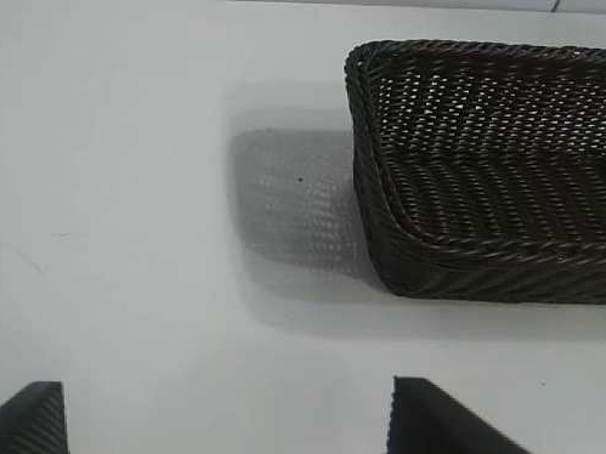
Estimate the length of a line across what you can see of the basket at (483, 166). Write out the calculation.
Physical size: about 18.6 cm
Opposite edges: (479, 43), (479, 299)
Apparent size = 299 - 43 = 256 px
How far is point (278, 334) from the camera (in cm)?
41.5
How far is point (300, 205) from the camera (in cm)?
48.9
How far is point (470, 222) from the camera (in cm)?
47.0
